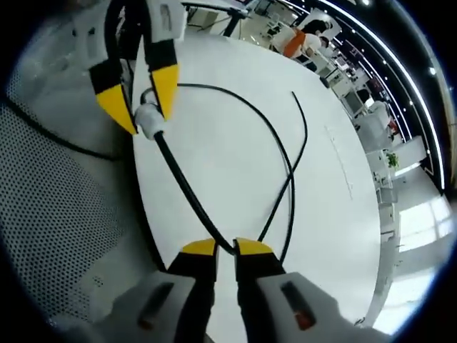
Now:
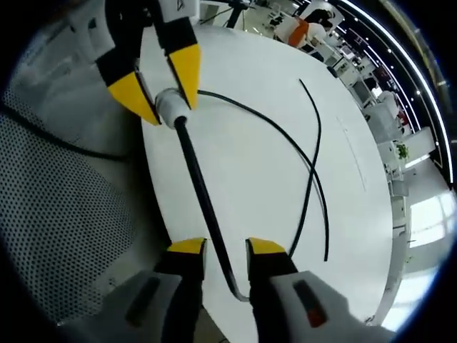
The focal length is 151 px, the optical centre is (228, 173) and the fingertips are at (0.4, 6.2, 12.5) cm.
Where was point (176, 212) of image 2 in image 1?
[160, 214]
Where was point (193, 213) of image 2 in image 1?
[177, 217]
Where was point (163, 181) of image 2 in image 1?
[148, 185]
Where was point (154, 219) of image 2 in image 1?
[140, 219]
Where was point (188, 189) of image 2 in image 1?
[173, 195]
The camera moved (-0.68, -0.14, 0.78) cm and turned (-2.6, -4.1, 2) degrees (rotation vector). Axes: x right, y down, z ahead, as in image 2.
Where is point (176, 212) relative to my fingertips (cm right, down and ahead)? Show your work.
Same point in image 1: (160, 214)
Lens distortion: small
With the camera's turn undone = (160, 214) rotated by (2.6, 4.1, -2) degrees = (175, 208)
Disparity in y = 208 - 212 = -4 px, too small to triangulate
Estimated depth: about 16.7 cm
Right of the camera: about -6.2 cm
Down from the camera: about 4.6 cm
From the fingertips = (right, down, depth) - fingertips = (-6.2, 4.6, 16.7) - (0.4, 6.2, 12.5) = (-6.6, -1.6, 4.2) cm
Between the fingers? no
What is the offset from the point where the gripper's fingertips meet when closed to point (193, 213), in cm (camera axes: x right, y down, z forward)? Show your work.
Same point in image 1: (177, 217)
Lens distortion: small
With the camera's turn undone = (177, 217) rotated by (2.6, 4.1, -2) degrees = (191, 210)
Disparity in y = 210 - 213 = -3 px, too small to triangulate
Estimated depth: about 17.3 cm
Right of the camera: about -4.2 cm
Down from the camera: about 4.8 cm
From the fingertips = (right, down, depth) - fingertips = (-4.2, 4.8, 17.3) - (0.4, 6.2, 12.5) = (-4.6, -1.4, 4.8) cm
Between the fingers? no
